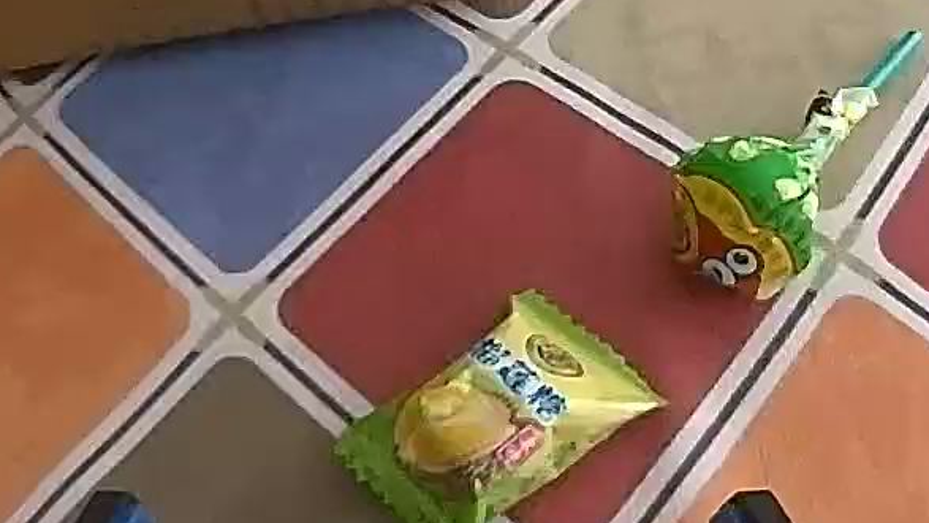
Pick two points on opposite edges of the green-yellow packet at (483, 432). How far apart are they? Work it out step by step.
Physical size ≈ 4.1 cm
Edge pixels: (390, 509), (598, 337)
Size in pixels = sqrt((598 - 390)^2 + (509 - 337)^2) = 270 px
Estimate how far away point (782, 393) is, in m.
0.144
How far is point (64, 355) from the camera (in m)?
0.165
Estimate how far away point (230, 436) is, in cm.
15.3
